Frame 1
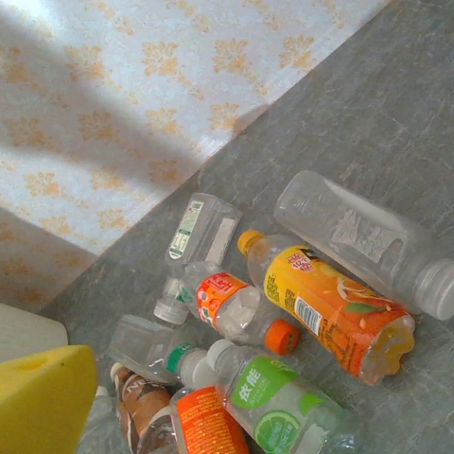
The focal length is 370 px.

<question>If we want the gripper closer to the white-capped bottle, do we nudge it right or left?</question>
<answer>right</answer>
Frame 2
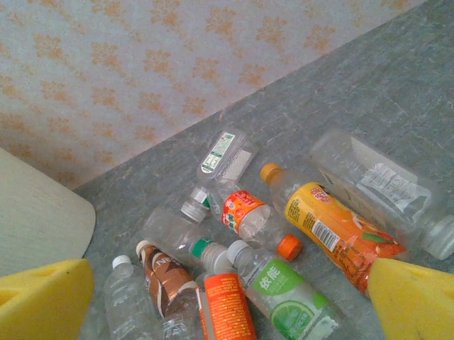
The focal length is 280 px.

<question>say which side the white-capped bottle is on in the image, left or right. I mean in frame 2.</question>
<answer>right</answer>
